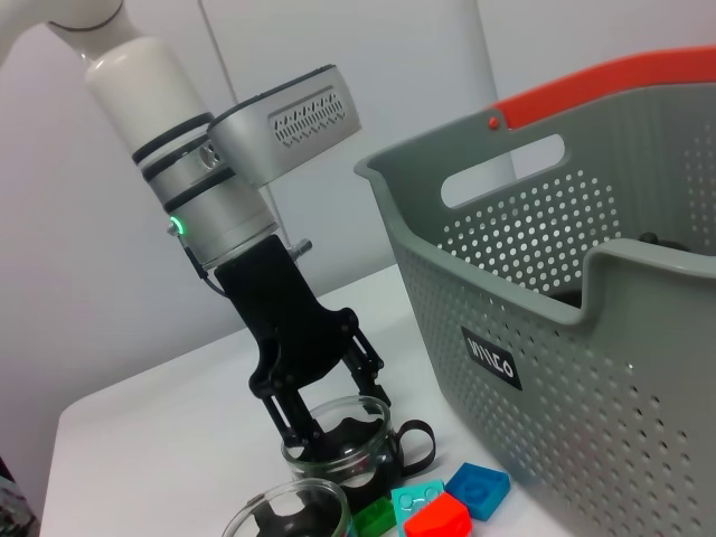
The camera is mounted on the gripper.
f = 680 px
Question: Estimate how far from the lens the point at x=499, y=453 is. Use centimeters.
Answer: around 42.3 cm

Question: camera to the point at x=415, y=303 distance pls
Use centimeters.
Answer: around 46.3 cm

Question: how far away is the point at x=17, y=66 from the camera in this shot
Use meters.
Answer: around 0.706 m

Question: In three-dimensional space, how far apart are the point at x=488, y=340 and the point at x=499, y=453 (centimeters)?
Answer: around 10.3 cm

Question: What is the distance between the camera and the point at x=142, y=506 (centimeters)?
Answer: around 53.3 cm

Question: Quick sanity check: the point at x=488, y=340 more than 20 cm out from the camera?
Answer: yes

